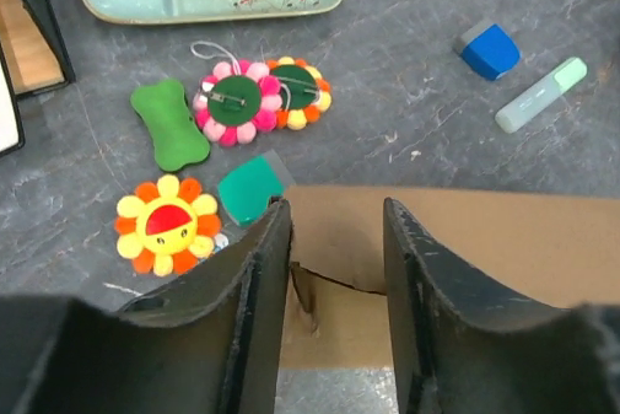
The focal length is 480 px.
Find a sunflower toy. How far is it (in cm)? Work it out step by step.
Location: (167, 225)
Edges: (117, 230), (218, 219)
Size in the image = sqrt((218 - 117)**2 + (230 - 219)**2) = 102 px
Physical size ~ 6.7 cm
Distance from the camera = focal length * physical size / size in the image = 480 * 6.7 / 102 = 31.5 cm
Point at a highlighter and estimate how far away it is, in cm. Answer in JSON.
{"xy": [571, 71], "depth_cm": 45.6}
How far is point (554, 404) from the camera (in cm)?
3.9
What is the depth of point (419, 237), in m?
0.111
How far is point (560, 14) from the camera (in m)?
0.507
